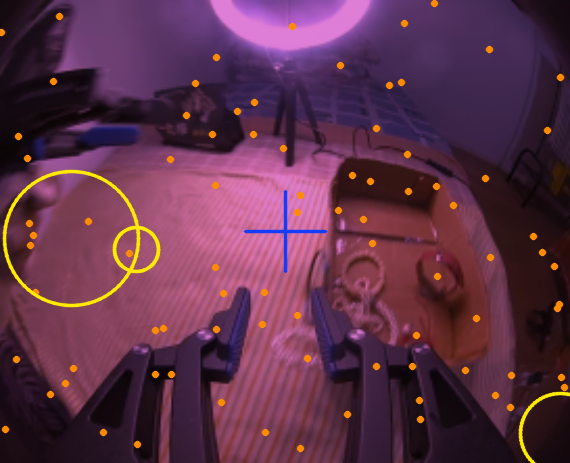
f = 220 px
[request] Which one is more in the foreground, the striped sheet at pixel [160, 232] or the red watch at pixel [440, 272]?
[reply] red watch
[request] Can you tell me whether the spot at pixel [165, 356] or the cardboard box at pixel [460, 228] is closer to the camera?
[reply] spot at pixel [165, 356]
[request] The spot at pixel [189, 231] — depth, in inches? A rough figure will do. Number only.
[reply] 11
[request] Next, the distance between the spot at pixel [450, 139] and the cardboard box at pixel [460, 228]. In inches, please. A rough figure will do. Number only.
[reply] 66
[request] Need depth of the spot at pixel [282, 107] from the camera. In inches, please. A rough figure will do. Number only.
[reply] 15
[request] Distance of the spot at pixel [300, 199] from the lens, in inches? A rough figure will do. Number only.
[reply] 13
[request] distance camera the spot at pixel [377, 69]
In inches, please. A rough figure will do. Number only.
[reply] 41
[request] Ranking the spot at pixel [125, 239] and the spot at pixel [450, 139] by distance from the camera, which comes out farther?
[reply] spot at pixel [450, 139]
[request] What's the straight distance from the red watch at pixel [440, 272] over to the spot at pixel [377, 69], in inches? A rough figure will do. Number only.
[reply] 58
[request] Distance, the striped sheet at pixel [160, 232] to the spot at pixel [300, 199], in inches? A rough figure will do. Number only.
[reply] 8
